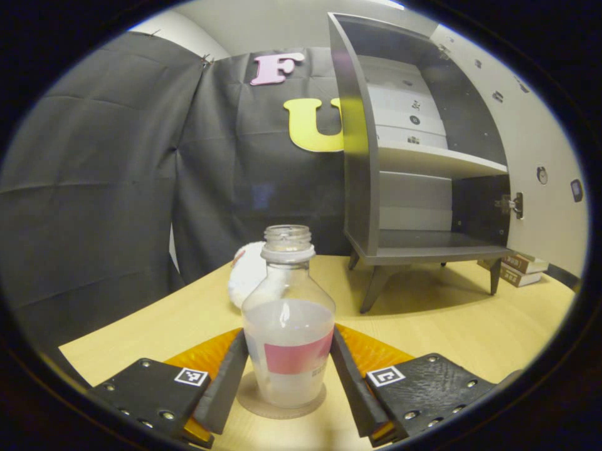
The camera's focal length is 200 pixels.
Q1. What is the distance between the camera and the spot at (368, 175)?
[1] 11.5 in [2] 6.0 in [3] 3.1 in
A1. 1

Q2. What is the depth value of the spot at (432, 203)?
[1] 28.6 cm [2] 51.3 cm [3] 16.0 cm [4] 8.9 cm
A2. 2

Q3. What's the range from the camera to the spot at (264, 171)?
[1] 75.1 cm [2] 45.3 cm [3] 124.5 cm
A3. 1

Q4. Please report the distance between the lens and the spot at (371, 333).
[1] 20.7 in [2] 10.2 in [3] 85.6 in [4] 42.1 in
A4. 2

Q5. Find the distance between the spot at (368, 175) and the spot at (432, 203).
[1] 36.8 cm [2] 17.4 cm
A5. 1

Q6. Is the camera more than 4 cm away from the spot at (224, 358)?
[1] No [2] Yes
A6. 2

